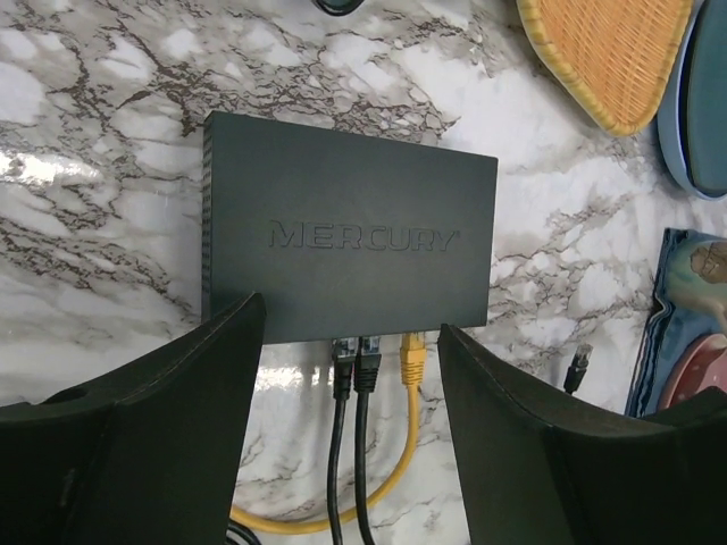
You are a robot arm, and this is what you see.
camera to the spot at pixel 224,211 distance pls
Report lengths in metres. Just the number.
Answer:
0.186
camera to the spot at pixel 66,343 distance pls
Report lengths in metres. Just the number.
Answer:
0.184
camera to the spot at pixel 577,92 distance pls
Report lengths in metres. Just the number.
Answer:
0.307
